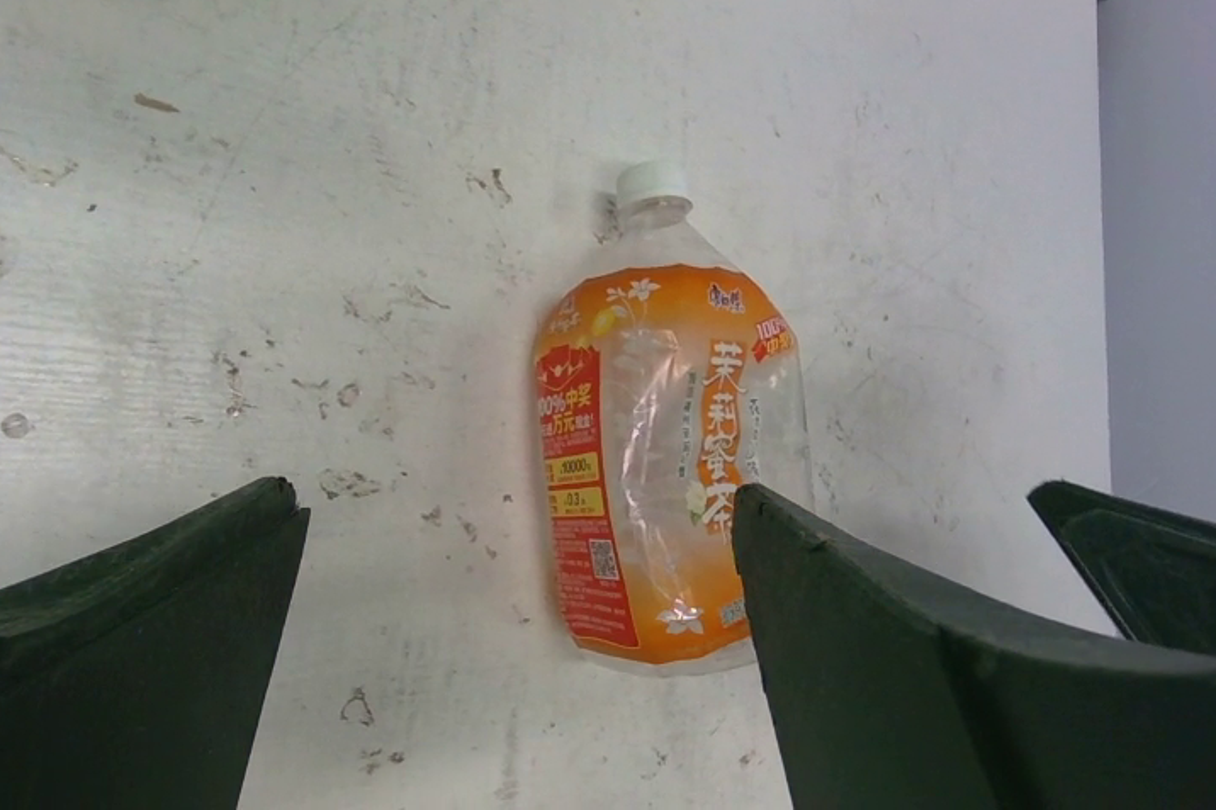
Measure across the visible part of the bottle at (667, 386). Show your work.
Actual span ≈ 19.6 cm
Edge pixels: (645, 164), (697, 671)
Apparent span = √((697 - 645)² + (671 - 164)²) = 510 px
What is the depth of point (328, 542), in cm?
25.7
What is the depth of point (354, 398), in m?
0.27
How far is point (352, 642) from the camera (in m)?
0.26
